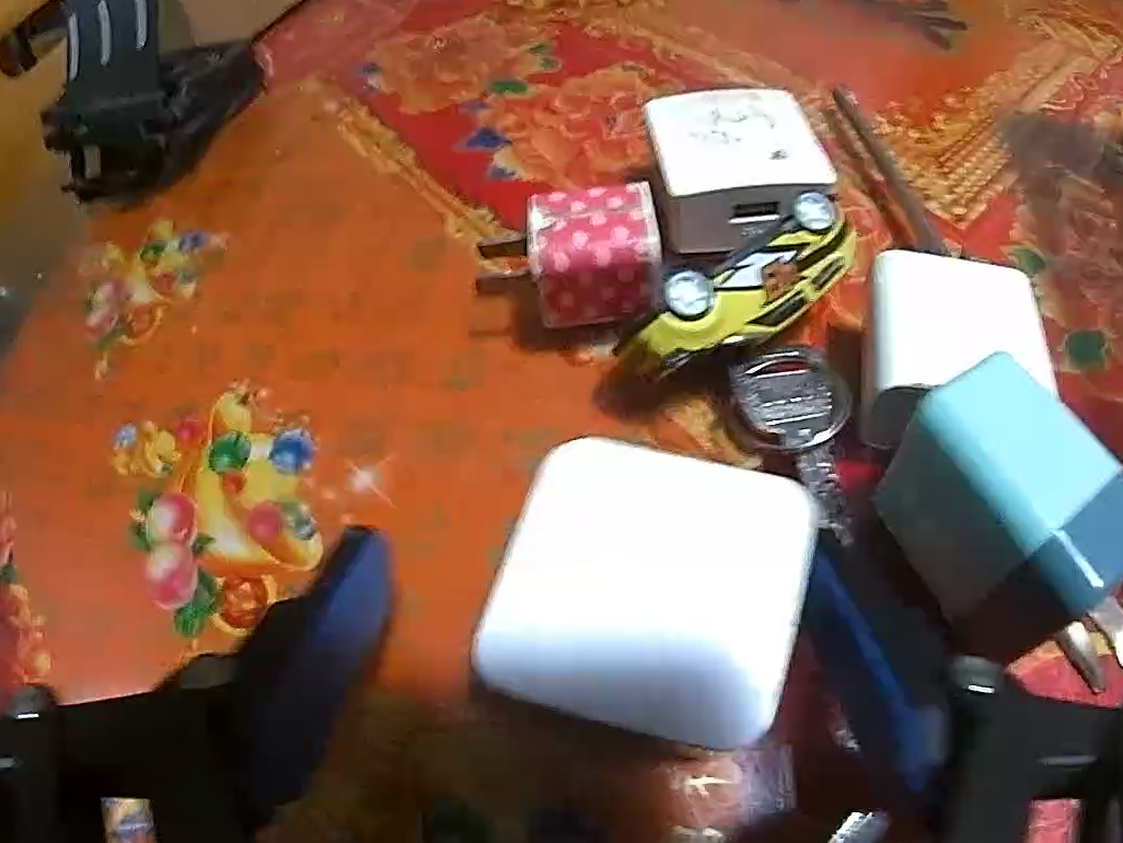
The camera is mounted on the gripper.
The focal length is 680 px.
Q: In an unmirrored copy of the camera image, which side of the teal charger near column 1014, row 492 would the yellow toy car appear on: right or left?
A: left
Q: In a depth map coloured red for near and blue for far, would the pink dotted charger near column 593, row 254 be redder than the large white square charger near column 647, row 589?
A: no
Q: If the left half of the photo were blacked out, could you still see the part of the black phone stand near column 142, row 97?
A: no
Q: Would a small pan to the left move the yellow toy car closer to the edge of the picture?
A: yes
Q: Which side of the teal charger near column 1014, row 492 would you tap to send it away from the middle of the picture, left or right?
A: left
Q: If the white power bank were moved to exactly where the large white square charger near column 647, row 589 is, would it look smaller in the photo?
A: no
